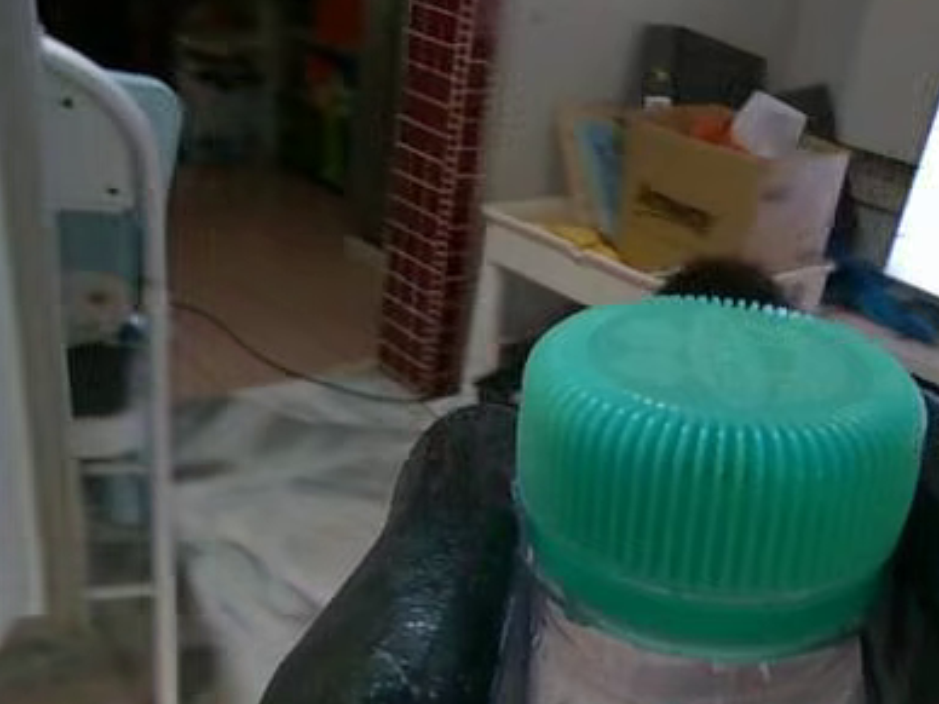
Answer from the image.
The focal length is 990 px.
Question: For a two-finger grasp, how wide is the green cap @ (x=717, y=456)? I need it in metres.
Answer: 0.028 m

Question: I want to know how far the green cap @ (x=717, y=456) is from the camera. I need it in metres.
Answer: 0.063 m

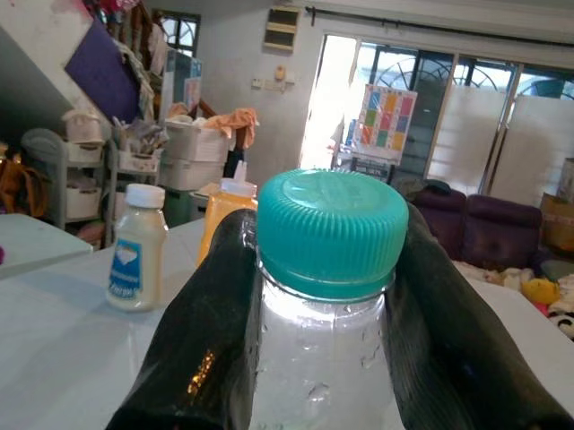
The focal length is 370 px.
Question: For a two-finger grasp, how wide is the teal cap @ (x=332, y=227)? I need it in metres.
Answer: 0.028 m

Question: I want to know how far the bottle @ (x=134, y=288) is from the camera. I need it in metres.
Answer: 0.384 m

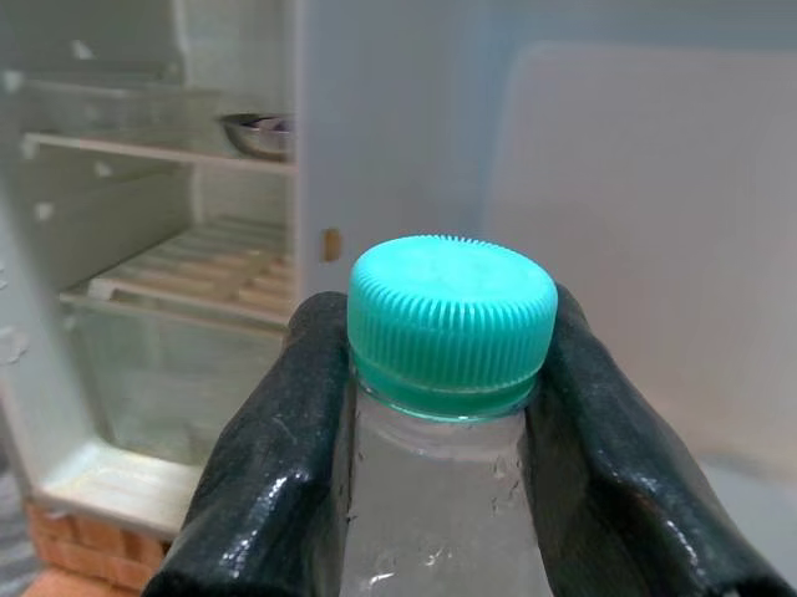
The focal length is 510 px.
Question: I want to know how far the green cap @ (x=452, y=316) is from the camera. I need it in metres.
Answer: 0.062 m

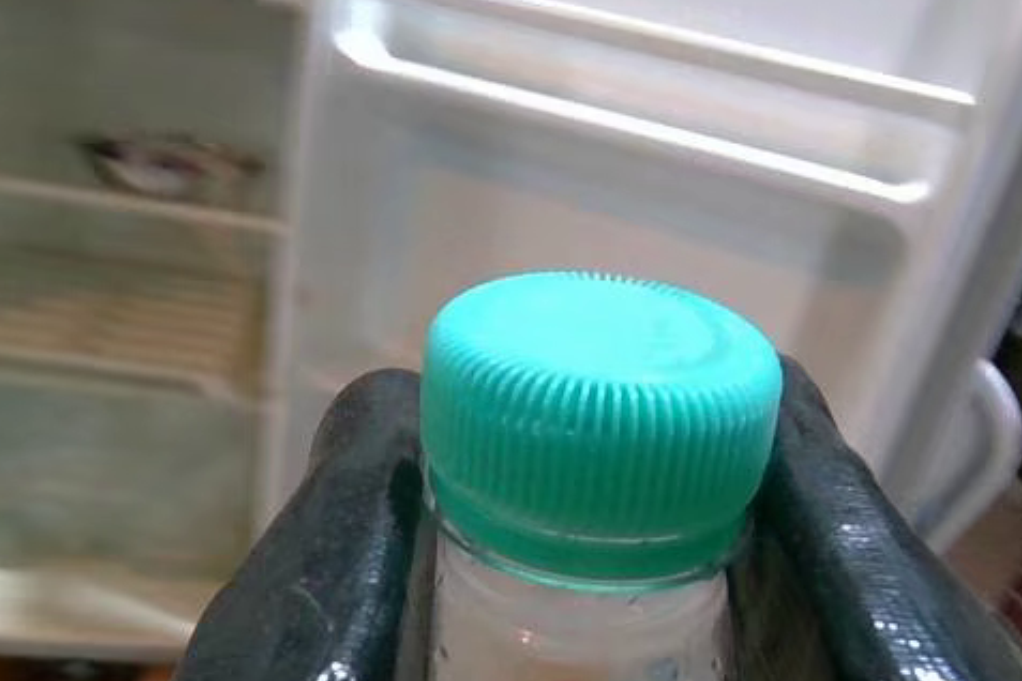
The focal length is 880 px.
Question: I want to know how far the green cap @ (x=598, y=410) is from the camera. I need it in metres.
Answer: 0.063 m

